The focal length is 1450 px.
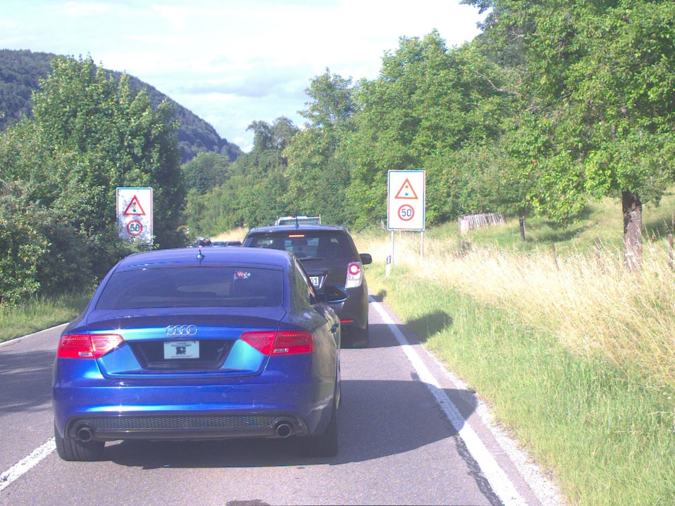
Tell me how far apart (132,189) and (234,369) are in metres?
43.3

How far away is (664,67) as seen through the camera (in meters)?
21.2

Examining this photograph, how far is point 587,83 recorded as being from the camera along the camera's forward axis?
21922 mm

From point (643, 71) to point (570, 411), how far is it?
1187 centimetres

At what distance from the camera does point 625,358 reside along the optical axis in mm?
12949

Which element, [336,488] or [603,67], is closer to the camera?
[336,488]

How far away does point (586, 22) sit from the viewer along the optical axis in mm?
22953

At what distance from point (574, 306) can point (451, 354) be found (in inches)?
76.0

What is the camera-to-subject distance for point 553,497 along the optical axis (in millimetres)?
8336

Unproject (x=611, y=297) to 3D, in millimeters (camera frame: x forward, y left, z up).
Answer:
(14592, -2776, -444)

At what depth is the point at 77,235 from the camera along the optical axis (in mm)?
46531

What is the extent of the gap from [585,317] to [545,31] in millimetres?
12121

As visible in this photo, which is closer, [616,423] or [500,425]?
[616,423]

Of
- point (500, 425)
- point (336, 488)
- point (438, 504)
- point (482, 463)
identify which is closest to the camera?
point (438, 504)

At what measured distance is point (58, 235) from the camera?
44.4 metres

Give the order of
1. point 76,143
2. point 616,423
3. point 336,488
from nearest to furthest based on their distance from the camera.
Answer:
point 336,488 < point 616,423 < point 76,143

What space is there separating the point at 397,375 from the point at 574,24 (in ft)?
39.2

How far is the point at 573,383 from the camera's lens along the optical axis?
12.1m

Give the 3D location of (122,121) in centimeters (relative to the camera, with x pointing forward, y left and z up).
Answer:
(5630, 835, 507)

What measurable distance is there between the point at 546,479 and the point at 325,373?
59.2 inches

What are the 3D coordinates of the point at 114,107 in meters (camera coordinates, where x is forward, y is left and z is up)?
(56.55, 8.71, 5.64)

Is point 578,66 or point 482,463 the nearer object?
point 482,463

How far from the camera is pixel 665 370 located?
12.2 meters
